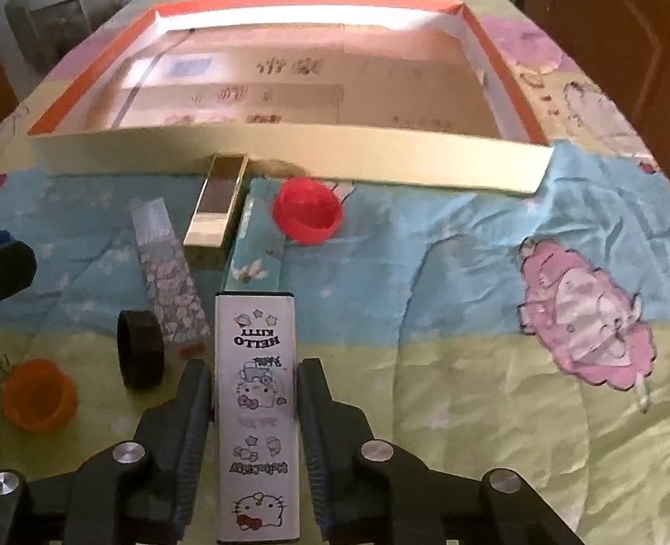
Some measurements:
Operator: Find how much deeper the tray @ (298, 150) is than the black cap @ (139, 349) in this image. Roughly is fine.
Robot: 7cm
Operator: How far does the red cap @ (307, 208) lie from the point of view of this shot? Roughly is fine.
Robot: 18cm
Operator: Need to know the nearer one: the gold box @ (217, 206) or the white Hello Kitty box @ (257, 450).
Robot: The white Hello Kitty box
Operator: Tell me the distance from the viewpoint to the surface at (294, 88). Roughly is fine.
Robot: 26cm
